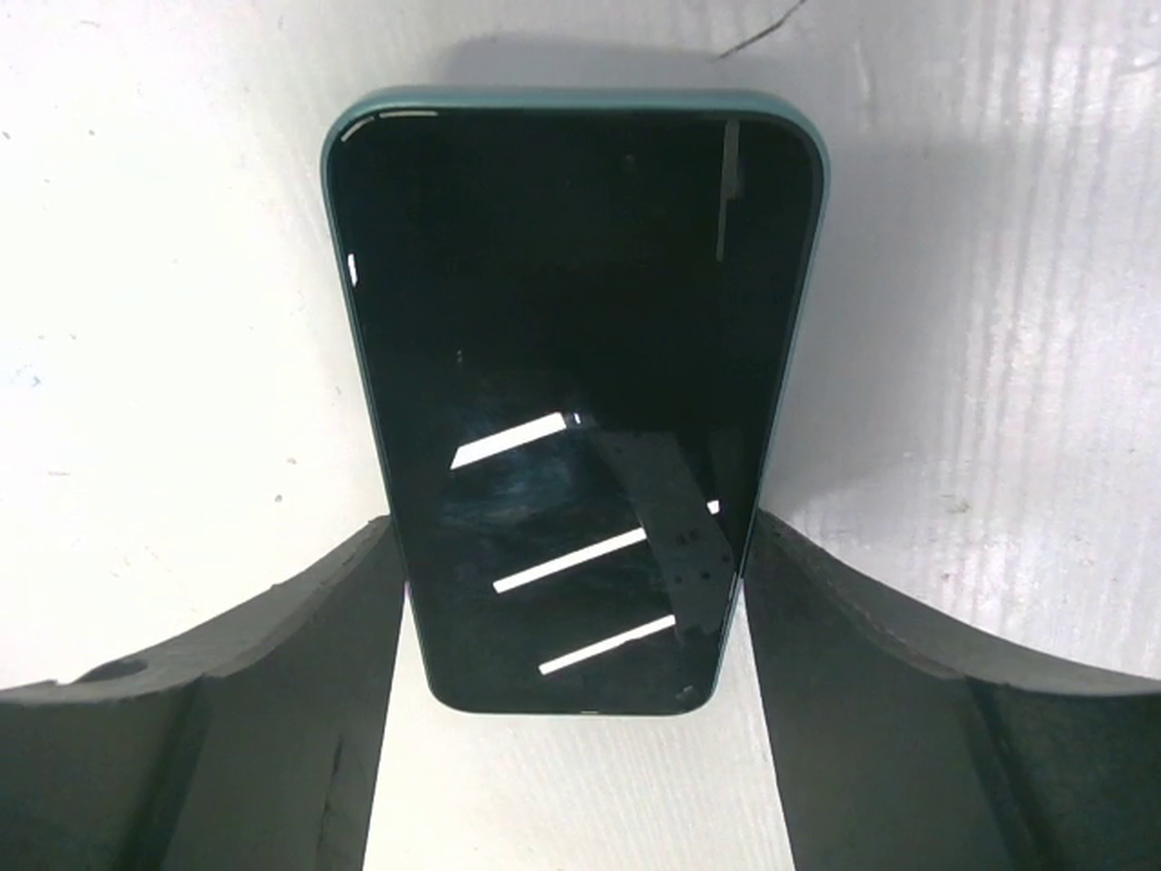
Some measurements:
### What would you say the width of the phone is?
71 millimeters

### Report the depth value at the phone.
110 millimeters

